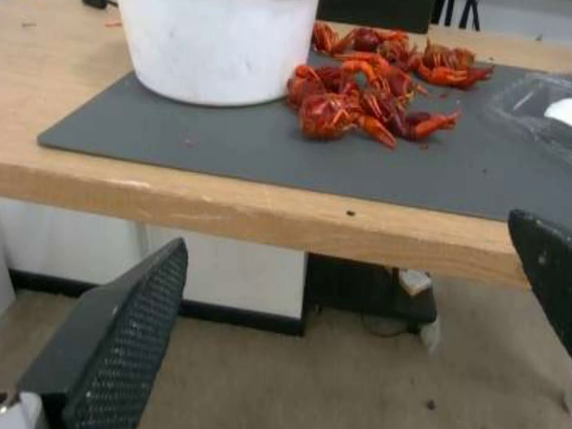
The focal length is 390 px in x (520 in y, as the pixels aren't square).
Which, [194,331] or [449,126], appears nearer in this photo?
[449,126]

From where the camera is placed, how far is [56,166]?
28.3cm

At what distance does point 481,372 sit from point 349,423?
0.452m

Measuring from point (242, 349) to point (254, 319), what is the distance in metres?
0.078

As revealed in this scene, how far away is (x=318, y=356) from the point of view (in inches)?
46.23

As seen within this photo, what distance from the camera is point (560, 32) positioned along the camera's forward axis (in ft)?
8.512

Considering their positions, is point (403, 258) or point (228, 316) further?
point (228, 316)

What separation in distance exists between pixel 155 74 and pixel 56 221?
0.945 metres

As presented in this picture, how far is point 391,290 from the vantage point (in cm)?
128.7

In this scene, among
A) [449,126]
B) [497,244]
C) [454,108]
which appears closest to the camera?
[497,244]

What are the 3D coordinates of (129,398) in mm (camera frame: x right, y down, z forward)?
(-34, 30, 88)

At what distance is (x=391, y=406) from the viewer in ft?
3.503

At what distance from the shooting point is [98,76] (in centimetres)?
42.2

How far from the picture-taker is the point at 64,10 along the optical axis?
61.7 cm

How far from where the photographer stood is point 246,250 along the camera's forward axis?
1125 mm

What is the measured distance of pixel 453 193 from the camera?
0.286m

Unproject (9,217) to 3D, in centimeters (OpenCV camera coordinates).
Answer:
(-77.8, 0.6, 115.1)

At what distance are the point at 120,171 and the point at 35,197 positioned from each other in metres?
0.062

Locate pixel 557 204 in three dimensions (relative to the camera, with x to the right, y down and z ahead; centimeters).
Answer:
(20.8, -0.6, 28.3)

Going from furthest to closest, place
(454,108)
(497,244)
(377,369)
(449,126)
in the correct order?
(377,369), (454,108), (449,126), (497,244)

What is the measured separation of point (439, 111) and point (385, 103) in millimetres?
95

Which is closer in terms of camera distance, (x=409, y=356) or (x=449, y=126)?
(x=449, y=126)

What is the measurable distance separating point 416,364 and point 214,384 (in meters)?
0.596
